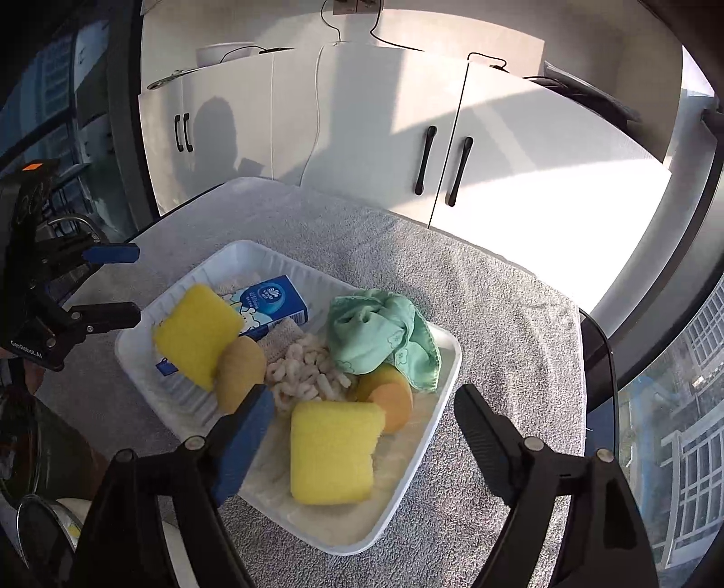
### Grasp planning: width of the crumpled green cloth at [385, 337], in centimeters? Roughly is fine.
5 cm.

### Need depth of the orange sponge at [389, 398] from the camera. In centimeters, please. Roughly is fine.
18 cm.

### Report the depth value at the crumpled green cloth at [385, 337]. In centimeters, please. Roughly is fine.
18 cm.

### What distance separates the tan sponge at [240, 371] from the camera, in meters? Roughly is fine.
0.18 m.

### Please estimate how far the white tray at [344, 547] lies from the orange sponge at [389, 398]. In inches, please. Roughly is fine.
4 in.

